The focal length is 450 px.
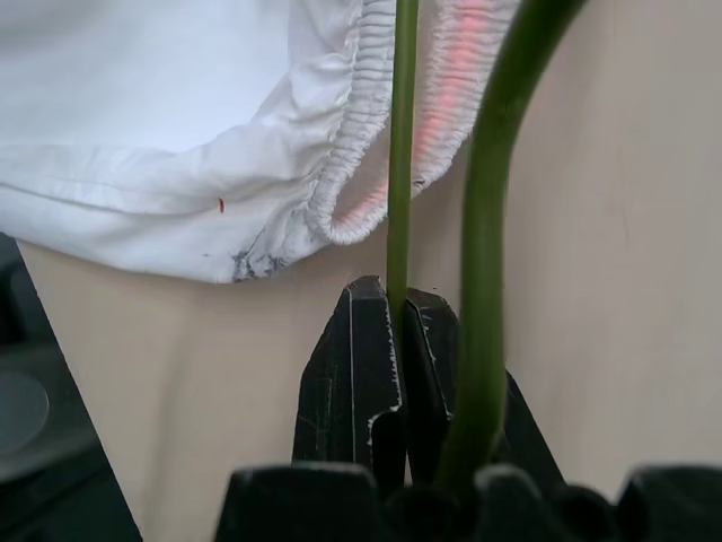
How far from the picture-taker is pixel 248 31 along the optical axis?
17.6cm

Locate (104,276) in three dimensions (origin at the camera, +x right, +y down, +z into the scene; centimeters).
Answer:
(-10.1, 0.4, 17.6)

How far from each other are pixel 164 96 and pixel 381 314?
0.505 ft

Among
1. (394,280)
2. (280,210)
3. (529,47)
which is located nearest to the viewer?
(529,47)

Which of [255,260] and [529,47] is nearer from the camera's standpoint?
[529,47]

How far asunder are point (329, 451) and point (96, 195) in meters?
0.159

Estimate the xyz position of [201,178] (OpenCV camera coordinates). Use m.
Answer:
(-0.059, -0.033, 0.166)

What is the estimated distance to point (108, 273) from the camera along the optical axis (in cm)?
17.6

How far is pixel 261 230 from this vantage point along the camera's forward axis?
162 millimetres

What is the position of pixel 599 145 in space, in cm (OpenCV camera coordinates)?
(9.8, -4.9, 18.0)

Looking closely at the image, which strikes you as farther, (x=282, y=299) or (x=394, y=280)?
(x=282, y=299)

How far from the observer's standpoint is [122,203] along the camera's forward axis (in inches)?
6.72

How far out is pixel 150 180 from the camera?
0.172m

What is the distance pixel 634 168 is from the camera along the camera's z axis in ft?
0.601

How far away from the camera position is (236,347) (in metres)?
0.176

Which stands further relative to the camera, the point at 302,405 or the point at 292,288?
the point at 292,288

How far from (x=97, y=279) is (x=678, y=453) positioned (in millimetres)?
253

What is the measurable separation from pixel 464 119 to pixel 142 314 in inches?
5.55

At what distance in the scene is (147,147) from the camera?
0.576 ft

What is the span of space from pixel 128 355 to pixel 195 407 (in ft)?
0.112

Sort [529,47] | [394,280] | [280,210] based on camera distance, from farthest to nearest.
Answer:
[280,210], [394,280], [529,47]

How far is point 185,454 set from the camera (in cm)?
18.0
